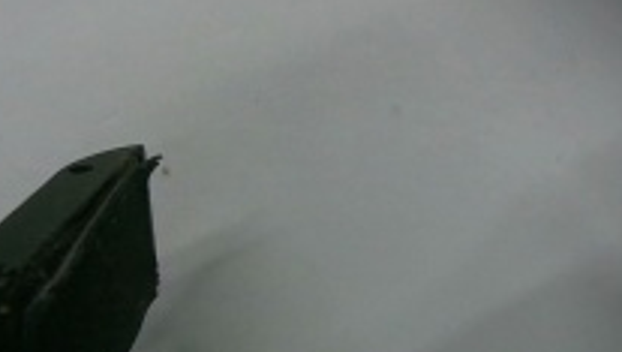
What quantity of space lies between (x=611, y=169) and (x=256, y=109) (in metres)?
0.07

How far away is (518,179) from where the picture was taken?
0.12 metres

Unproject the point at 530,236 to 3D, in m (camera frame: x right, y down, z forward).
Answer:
(0.038, 0.010, 0.111)

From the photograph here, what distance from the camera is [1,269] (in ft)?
0.21

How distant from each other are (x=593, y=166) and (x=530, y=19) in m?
0.03

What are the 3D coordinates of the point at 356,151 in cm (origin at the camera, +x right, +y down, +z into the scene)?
(0.8, -0.5, 12.0)

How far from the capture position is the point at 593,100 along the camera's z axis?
12.1 centimetres

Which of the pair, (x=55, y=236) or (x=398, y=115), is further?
(x=398, y=115)

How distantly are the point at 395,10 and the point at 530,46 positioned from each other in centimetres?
2.9

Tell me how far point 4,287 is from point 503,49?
0.329 ft

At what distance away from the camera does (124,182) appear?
0.08 meters

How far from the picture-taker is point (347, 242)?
0.11 meters

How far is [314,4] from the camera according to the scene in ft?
0.45

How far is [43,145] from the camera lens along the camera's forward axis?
0.13m

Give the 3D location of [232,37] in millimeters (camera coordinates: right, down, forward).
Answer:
(-16, -29, 134)

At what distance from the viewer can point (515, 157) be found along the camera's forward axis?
117mm

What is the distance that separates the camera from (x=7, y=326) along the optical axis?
0.199 ft

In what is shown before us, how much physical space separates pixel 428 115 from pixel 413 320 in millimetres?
39

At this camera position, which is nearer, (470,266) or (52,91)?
(470,266)

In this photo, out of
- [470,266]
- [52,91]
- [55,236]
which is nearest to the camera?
[55,236]

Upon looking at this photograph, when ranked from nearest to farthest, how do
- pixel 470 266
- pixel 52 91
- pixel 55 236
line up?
pixel 55 236, pixel 470 266, pixel 52 91

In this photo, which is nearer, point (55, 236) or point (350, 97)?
point (55, 236)
